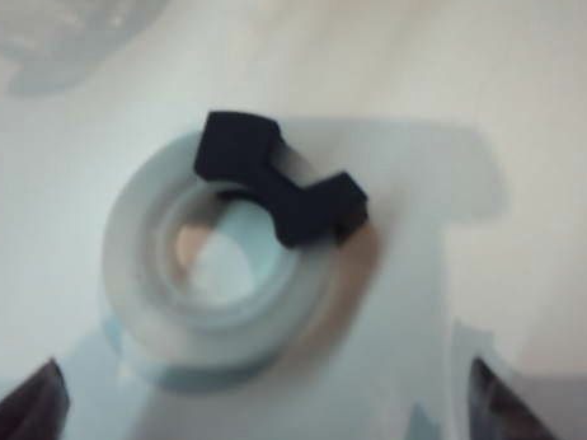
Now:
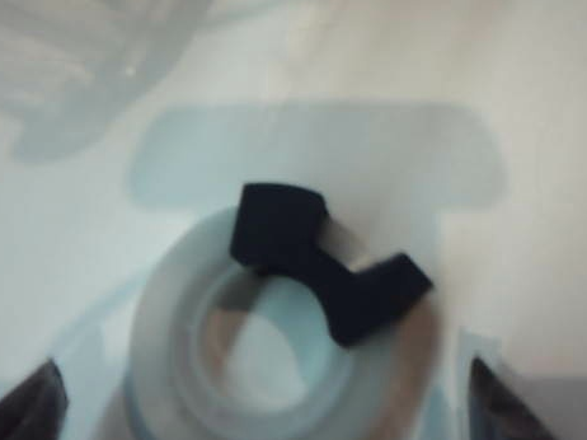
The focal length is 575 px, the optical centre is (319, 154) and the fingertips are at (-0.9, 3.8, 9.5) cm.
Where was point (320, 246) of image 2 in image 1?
[274, 164]
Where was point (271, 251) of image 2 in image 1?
[230, 168]
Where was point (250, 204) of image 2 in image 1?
[214, 127]
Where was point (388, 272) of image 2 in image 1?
[328, 185]
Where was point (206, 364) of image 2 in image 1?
[170, 267]
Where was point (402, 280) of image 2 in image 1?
[341, 194]
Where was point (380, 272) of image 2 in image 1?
[322, 186]
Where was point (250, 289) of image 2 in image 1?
[214, 209]
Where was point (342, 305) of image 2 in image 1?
[288, 213]
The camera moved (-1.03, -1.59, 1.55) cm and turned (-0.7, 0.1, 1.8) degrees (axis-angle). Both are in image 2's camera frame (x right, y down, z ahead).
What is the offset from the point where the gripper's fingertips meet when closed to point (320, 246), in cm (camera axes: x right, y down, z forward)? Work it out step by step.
Match in image 1: (274, 164)
Lens distortion: small
Corrected for the turn = (274, 164) rotated by (0.7, -0.1, -1.8) degrees = (273, 158)
Disparity in y = 158 - 246 = -88 px
Pixels from centre = 158 - 154 = 4 px
Depth = (focal length * move down - pixels from centre * move ahead) / disparity = (575 * (-1.59) - 4 * 1.55) / (-88) = (-914.25 - 6.2) / (-88) = -920.45 / (-88) = 10.5 cm
Right of the camera = (x - centre x) * depth / focal length = (320 - 319) * 10.5 / 575 = 0.0 cm
Down from the camera = (y - centre y) * depth / focal length = (246 - 154) * 10.5 / 575 = 1.7 cm
From the fingertips = (right, down, depth) - fingertips = (0.0, 1.7, 10.5) - (-0.9, 3.8, 9.5) = (0.9, -2.1, 1.0) cm
Between the fingers? no
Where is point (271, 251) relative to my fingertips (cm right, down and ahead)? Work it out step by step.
Match in image 1: (230, 168)
Lens distortion: small
Corrected for the turn = (230, 168) rotated by (0.7, -0.1, -1.8) degrees = (229, 164)
Disparity in y = 164 - 251 = -87 px
Pixels from centre = 164 - 154 = 10 px
Depth = (focal length * move down - pixels from centre * move ahead) / disparity = (575 * (-1.59) - 10 * 1.55) / (-87) = (-914.25 - 15.5) / (-87) = -929.75 / (-87) = 10.7 cm
Right of the camera = (x - centre x) * depth / focal length = (271 - 319) * 10.7 / 575 = -0.9 cm
Down from the camera = (y - centre y) * depth / focal length = (251 - 154) * 10.7 / 575 = 1.8 cm
From the fingertips = (right, down, depth) - fingertips = (-0.9, 1.8, 10.7) - (-0.9, 3.8, 9.5) = (0.0, -2.0, 1.2) cm
Between the fingers? no
